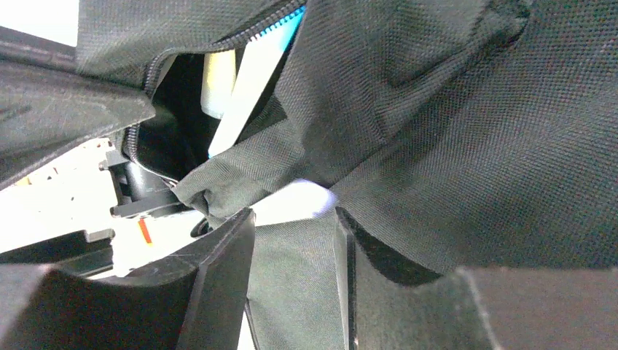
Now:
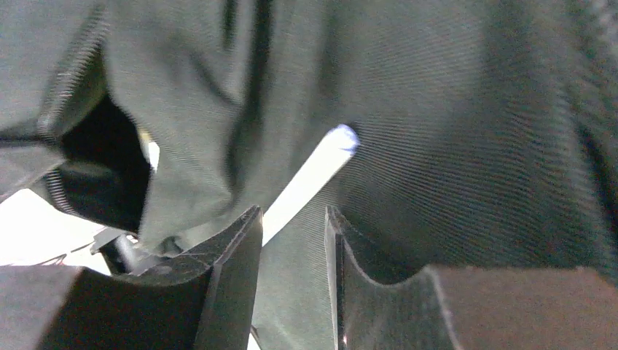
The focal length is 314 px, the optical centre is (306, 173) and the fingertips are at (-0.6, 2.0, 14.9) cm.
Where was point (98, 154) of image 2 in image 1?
[171, 98]
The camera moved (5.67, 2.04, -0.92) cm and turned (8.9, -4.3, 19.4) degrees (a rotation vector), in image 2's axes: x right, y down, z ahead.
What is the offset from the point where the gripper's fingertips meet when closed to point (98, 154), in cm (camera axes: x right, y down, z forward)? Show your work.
In image 1: (171, 98)
Lens distortion: small
Without the rotation = (171, 98) rotated by (-8.9, 4.3, -19.4) degrees = (191, 191)
Shift in x = 191 - 98 = 93 px
Pixels from centre = 191 - 306 = -115 px
Depth = (focal length * move right - pixels from centre * move ahead) / shift = (314 * 5.67 - (-115) * (-0.92)) / 93 = (1780.38 - 105.8) / 93 = 1674.58 / 93 = 18.0 cm
Right of the camera = (x - centre x) * depth / focal length = (98 - 306) * 18.0 / 314 = -11.9 cm
Down from the camera = (y - centre y) * depth / focal length = (154 - 173) * 18.0 / 314 = -1.1 cm
From the fingertips = (right, down, depth) - fingertips = (-11.9, -1.1, 18.0) - (-0.6, 2.0, 14.9) = (-11.3, -3.1, 3.1) cm
Between the fingers? no
